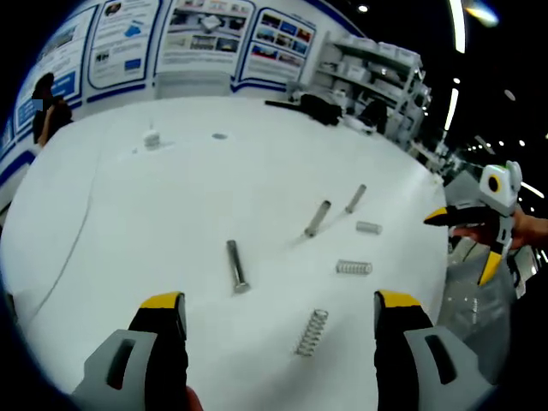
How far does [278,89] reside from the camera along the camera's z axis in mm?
2147

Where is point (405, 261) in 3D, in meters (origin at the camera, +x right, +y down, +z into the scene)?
(0.231, 0.094, 0.259)

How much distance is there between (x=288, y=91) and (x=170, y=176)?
248.8cm

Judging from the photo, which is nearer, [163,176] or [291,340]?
[291,340]

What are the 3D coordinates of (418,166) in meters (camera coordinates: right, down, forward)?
(1.065, -0.325, 1.040)

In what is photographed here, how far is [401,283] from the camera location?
22.0 centimetres

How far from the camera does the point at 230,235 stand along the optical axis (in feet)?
0.70

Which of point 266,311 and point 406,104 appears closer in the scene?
point 266,311

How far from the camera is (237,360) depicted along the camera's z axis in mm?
115

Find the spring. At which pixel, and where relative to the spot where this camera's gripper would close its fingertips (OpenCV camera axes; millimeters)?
(312, 332), offset (31, 61, 29)

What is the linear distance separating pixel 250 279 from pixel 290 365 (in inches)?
3.91

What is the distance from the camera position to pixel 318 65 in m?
2.13

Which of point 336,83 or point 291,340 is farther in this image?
point 336,83

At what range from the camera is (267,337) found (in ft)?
0.45

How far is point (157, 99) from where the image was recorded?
0.63 meters

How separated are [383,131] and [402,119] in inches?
43.31

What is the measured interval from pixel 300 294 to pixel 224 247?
0.328 feet

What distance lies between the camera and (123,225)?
17.1 cm
